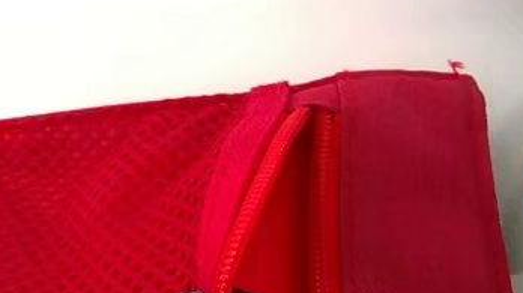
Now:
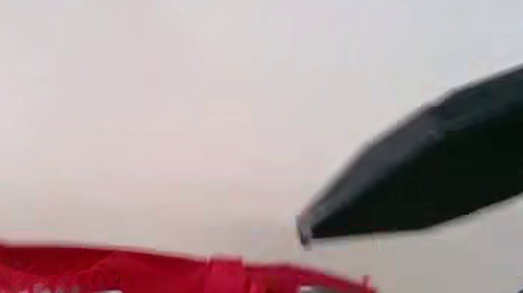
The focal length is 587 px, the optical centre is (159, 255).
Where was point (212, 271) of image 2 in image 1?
moved
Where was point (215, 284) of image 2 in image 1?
moved
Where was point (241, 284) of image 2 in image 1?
moved
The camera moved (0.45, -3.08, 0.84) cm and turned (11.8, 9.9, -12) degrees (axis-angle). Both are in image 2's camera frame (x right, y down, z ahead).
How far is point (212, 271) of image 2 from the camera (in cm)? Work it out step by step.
In image 1: it moved, so can't triangulate
Depth by eye ≈ 16.2 cm
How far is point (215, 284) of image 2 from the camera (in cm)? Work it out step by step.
In image 1: it moved, so can't triangulate
Depth by eye ≈ 15.7 cm
